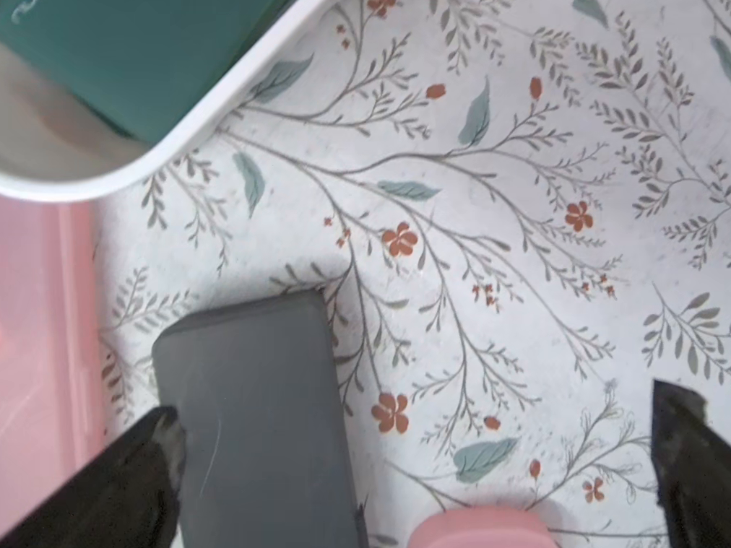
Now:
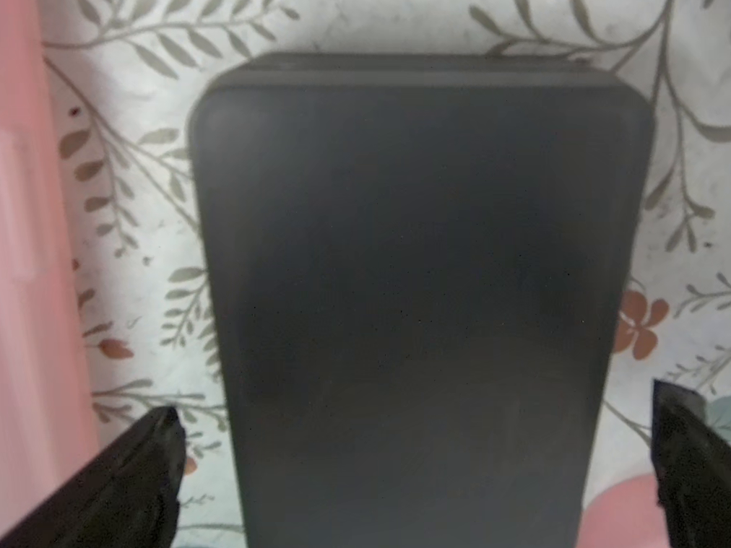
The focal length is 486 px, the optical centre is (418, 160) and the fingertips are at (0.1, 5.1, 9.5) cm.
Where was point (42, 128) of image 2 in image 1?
[95, 366]
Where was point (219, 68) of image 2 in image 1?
[167, 325]
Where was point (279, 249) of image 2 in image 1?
[189, 393]
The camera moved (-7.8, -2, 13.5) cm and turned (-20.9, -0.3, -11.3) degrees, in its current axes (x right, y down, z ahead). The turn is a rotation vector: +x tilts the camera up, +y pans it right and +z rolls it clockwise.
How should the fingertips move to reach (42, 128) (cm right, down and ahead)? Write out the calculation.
In image 1: (95, 366)
Lens distortion: small
Corrected for the turn = (95, 366) rotated by (20.9, 0.3, 11.3) degrees = (102, 117)
Disparity in x = 102 - 42 = 60 px
Pixels from centre = 102 - 418 = -316 px
Depth = (focal length * move right - pixels from centre * move ahead) / disparity = (486 * (-7.8) - (-316) * 13.5) / 60 = (-3790.8 - (-4266)) / 60 = 475.2 / 60 = 7.9 cm
Right of the camera = (x - centre x) * depth / focal length = (42 - 418) * 7.9 / 486 = -6.1 cm
Down from the camera = (y - centre y) * depth / focal length = (128 - 160) * 7.9 / 486 = -0.5 cm
Offset = (right, down, depth) - fingertips = (-6.1, -0.5, 7.9) - (0.1, 5.1, 9.5) = (-6.2, -5.6, -1.6) cm
Is that point where the fingertips would close? no
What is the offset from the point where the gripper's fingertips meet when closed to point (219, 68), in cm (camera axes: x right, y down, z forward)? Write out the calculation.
In image 1: (167, 325)
Lens distortion: small, but non-square pixels can throw off triangulation
Estimated depth ~ 8.9 cm
Right of the camera = (x - centre x) * depth / focal length = (219 - 418) * 8.9 / 486 = -3.6 cm
Down from the camera = (y - centre y) * depth / focal length = (68 - 160) * 8.9 / 486 = -1.7 cm
Offset = (right, down, depth) - fingertips = (-3.6, -1.7, 8.9) - (0.1, 5.1, 9.5) = (-3.7, -6.8, -0.6) cm
Is that point where the fingertips would close? no
